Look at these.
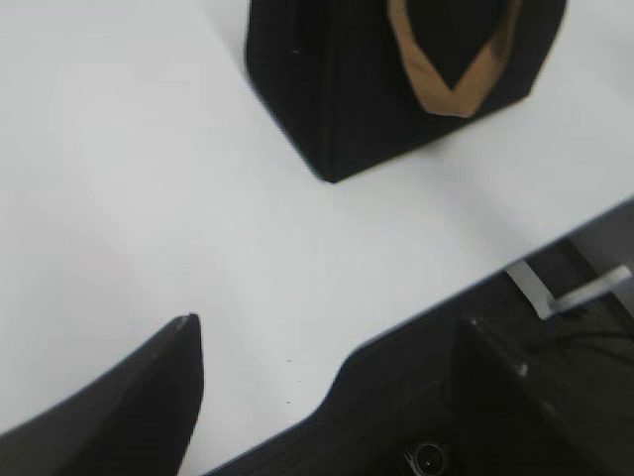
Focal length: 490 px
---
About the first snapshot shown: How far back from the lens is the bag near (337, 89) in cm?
Approximately 35.7 centimeters.

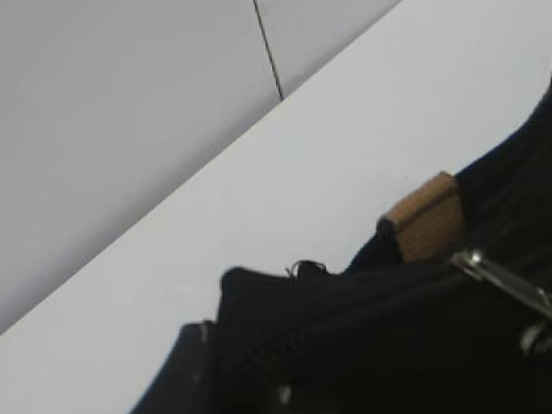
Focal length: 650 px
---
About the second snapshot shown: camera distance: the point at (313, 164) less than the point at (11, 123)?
No.

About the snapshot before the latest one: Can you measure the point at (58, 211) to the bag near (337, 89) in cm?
It comes to 22.9 centimeters.

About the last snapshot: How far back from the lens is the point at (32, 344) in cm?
About 45.3 centimeters from the camera.

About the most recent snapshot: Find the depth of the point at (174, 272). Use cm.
That's 47.9 centimeters.

